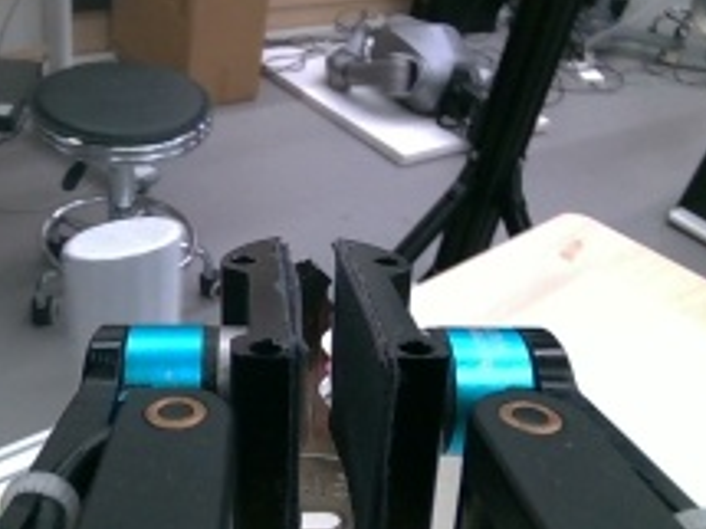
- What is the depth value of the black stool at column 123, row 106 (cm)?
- Roughly 115.3 centimeters from the viewpoint.
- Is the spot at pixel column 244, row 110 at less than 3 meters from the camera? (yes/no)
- yes
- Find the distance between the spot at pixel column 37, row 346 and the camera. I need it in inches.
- I'd estimate 50.1 inches.
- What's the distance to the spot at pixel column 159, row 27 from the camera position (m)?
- The depth is 2.146 meters.
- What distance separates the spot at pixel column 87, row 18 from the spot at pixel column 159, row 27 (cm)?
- Roughly 36.0 centimeters in a straight line.
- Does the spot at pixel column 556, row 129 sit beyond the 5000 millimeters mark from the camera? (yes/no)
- no
